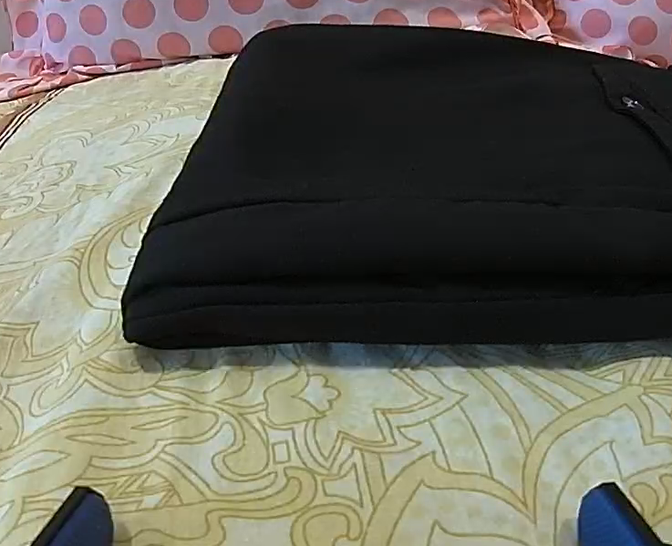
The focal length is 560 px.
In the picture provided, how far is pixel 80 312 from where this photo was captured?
0.172m

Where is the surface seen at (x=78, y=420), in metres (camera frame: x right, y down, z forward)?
(-0.071, 0.039, 0.137)

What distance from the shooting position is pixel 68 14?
41.9cm

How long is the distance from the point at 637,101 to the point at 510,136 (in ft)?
0.301

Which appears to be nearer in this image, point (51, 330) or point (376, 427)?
point (376, 427)

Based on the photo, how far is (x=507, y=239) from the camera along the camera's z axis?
0.477 feet

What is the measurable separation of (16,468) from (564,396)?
149 millimetres

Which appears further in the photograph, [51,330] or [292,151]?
[292,151]

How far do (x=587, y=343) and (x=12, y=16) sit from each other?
0.598 metres

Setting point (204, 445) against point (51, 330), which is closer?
point (204, 445)

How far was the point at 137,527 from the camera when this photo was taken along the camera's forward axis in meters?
0.112

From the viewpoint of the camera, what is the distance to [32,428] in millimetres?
134

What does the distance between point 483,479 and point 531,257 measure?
60mm

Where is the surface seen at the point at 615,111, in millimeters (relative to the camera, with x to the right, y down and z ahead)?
(138, -84, 246)

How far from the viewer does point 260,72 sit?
0.827 ft

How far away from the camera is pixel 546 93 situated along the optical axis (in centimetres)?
26.4

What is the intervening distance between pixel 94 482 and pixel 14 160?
0.254 metres

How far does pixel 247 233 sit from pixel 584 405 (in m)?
0.105

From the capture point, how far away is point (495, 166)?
20.4 centimetres

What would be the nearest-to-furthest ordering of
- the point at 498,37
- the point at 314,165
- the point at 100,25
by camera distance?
the point at 314,165
the point at 498,37
the point at 100,25

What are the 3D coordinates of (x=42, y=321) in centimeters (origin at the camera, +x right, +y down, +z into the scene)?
(-10.0, 1.4, 17.0)

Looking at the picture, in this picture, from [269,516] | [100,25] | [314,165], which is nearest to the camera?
[269,516]

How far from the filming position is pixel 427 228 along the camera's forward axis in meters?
0.149
